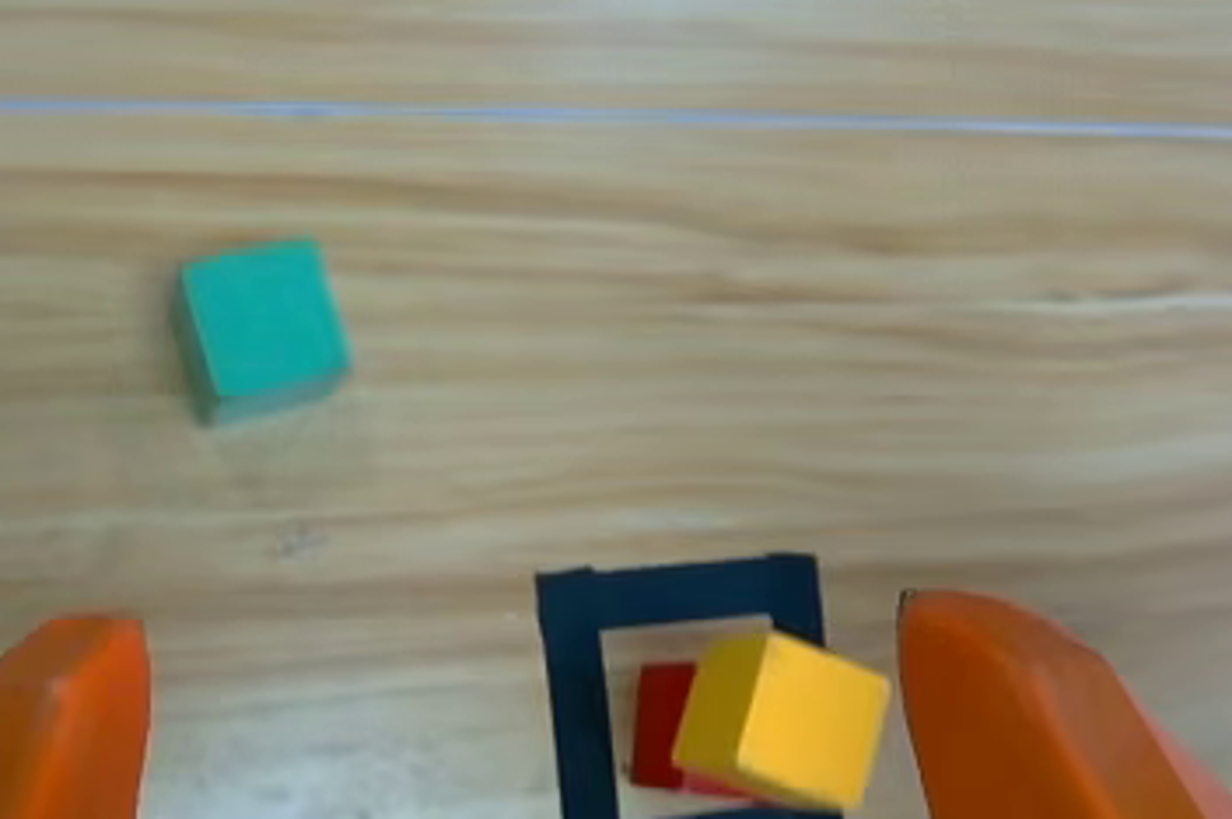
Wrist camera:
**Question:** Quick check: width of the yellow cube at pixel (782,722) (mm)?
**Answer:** 53 mm

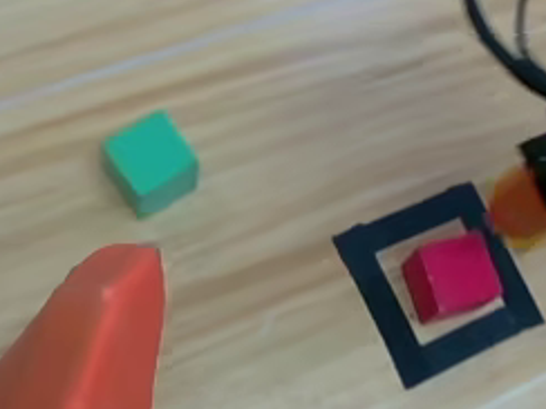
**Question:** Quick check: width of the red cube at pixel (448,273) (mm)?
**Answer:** 53 mm

